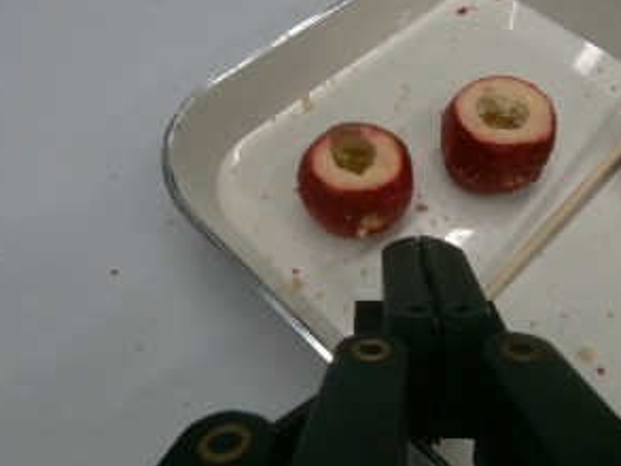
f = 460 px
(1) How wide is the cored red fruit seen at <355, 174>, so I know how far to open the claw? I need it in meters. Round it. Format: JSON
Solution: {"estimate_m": 0.03}
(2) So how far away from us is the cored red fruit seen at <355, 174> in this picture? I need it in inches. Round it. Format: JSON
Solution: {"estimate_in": 4}
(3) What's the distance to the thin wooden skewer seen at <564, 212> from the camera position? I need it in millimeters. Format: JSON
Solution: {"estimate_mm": 127}
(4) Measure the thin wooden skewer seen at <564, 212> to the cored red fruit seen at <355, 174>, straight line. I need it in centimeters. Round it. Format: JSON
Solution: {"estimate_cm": 6}
